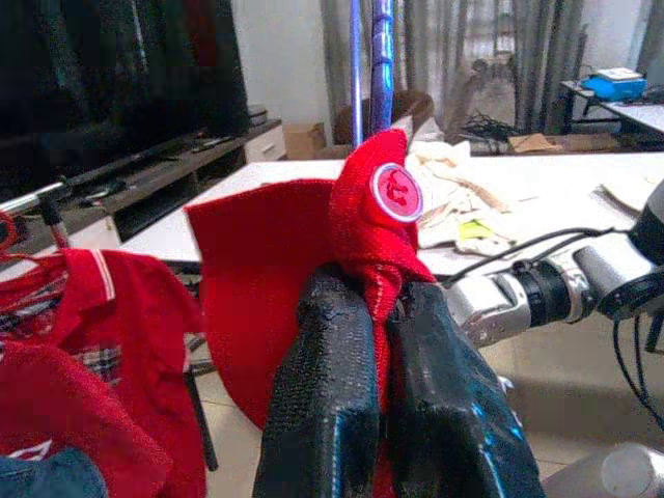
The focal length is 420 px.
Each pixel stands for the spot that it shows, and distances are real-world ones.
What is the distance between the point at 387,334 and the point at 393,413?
1.3cm

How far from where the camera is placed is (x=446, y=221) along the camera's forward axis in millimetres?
759

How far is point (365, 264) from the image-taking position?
75 mm

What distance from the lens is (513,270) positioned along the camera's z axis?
1.285ft

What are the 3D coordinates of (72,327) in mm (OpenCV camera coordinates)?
(-380, 112, 602)

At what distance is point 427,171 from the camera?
31.27 inches

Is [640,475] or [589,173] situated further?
[589,173]

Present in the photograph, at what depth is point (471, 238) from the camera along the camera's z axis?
2.378ft

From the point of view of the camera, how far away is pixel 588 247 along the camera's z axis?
1.227ft

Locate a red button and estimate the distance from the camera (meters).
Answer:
(394,191), 0.079 meters

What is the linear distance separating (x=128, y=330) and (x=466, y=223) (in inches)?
23.82

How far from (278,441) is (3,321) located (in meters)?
0.705

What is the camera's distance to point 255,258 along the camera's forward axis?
0.116m

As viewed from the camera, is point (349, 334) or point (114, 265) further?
point (114, 265)

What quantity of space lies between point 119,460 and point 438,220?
62.4 cm

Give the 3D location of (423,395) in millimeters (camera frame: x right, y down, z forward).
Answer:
(13, 21, 58)

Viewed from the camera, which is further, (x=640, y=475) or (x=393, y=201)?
(x=640, y=475)

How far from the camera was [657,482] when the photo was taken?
38.1 cm
